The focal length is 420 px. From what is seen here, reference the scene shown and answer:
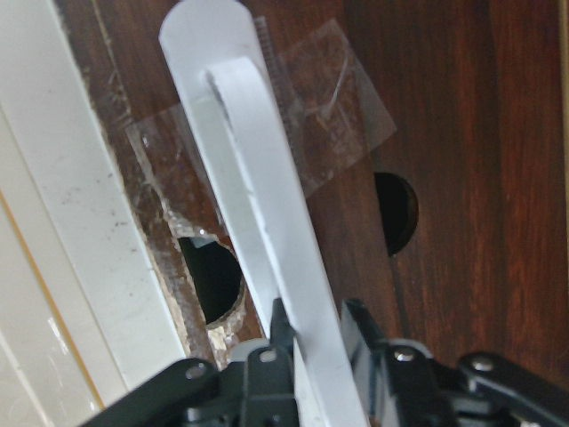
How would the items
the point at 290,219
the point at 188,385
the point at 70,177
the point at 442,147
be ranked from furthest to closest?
1. the point at 442,147
2. the point at 70,177
3. the point at 290,219
4. the point at 188,385

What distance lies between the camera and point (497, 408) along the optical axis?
0.310 ft

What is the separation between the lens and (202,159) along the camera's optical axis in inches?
6.84

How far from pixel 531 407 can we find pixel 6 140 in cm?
18.6

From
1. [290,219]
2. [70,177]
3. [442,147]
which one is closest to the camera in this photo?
[290,219]

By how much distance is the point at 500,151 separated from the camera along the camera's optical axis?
0.193 meters

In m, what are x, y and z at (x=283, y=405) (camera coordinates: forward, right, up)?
(0.082, -0.002, -0.038)

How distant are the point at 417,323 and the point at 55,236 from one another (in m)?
0.173

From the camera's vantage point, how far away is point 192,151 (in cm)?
17.3

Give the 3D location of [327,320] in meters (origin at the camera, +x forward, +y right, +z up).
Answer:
(0.149, 0.013, -0.039)

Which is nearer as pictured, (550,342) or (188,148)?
(188,148)

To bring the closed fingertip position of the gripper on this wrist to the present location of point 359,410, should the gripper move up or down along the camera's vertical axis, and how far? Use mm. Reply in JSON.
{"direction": "down", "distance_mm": 37}

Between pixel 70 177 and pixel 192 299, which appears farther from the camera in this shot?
pixel 192 299

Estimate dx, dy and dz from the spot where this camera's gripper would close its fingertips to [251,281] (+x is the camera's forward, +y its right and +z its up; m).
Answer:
(0.012, -0.028, 0.010)

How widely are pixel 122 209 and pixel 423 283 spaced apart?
0.474 ft

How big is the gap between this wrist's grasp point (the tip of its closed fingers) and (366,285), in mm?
50

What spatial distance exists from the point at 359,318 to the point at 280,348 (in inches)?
1.29

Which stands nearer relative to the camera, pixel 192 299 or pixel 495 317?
pixel 192 299

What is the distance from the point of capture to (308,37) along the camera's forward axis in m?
0.166

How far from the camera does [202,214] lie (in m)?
0.182

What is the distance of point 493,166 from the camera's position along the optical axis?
194 millimetres

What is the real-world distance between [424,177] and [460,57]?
5.3 centimetres

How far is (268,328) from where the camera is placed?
0.583 feet

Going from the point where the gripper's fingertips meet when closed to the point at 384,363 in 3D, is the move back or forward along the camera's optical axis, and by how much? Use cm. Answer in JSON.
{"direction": "back", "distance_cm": 5.4}

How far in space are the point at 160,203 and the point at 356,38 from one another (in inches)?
4.17

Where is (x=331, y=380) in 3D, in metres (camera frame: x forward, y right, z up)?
(0.153, 0.015, -0.062)

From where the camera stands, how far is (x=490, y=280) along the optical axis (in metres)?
0.212
